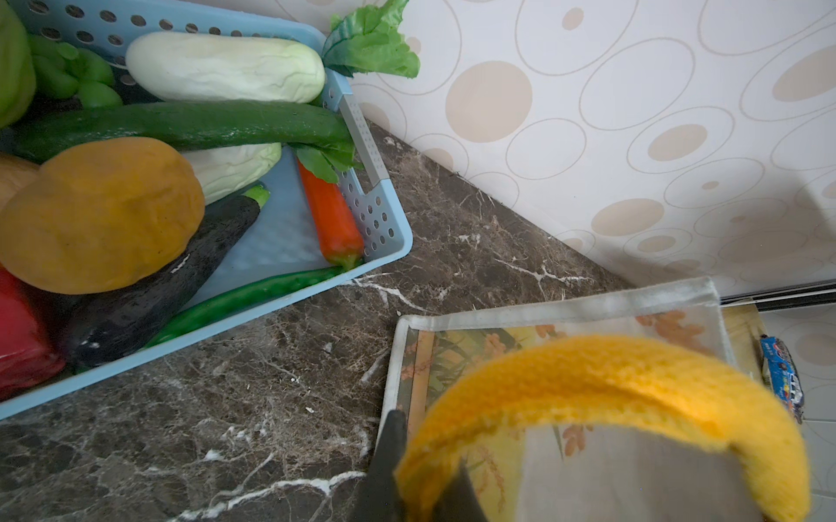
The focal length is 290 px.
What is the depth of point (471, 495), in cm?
6.2
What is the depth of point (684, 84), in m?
0.315
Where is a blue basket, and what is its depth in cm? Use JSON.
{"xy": [277, 249], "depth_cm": 26.4}
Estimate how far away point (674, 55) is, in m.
0.294
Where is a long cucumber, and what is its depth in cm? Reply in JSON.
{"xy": [196, 125], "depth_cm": 19.2}
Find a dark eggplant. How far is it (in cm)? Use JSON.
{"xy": [120, 318], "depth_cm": 16.1}
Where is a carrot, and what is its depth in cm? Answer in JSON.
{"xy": [341, 240], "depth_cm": 25.9}
